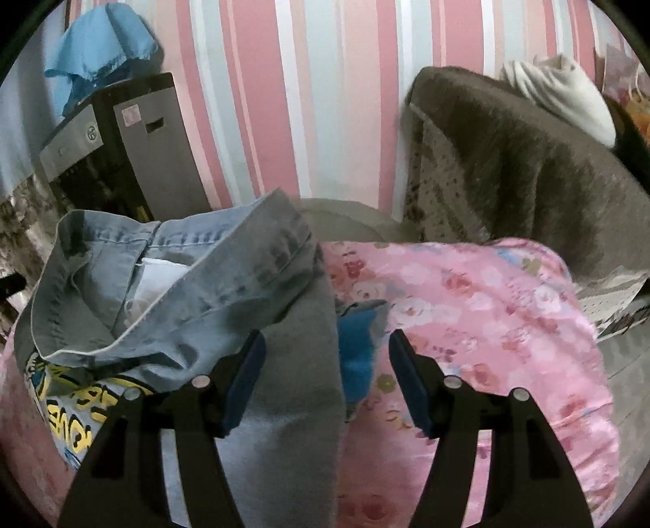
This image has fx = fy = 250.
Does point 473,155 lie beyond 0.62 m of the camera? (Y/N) N.
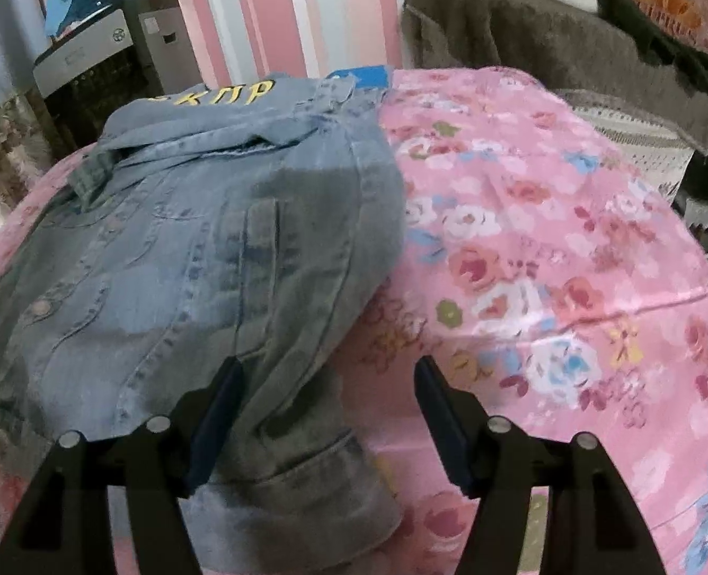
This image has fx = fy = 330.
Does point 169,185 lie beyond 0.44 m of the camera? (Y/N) N.
